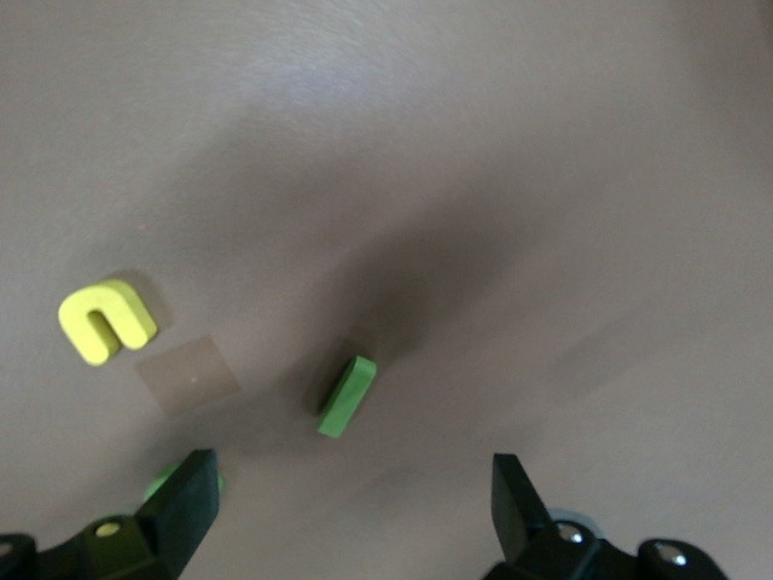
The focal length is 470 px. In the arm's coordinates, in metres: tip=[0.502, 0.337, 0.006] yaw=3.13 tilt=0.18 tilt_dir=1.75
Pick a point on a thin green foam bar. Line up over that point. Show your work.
Thin green foam bar: at (347, 394)
Going straight down, the gripper lands at: (359, 439)
Offset right in the picture ≈ -0.003 m
Offset up in the picture ≈ 0.024 m
Picture right, in the arm's axes = (cos(yaw), sin(yaw)) = (cos(3.13), sin(3.13)) = (-1.000, 0.012)
Picture up, in the arm's axes = (-sin(yaw), cos(yaw)) = (-0.012, -1.000)
Move = offset right * picture right + offset up * picture up = -0.003 * (-1.000, 0.012) + 0.024 * (-0.012, -1.000) = (0.003, -0.024) m
New position = tip + move = (0.502, 0.337) + (0.003, -0.024) = (0.505, 0.313) m
Distance to move = sqrt(0.003^2 + (-0.024)^2) = 0.024 m
Lined up before moving (within 0.02 m)? 0.024 >= 0.02, so no
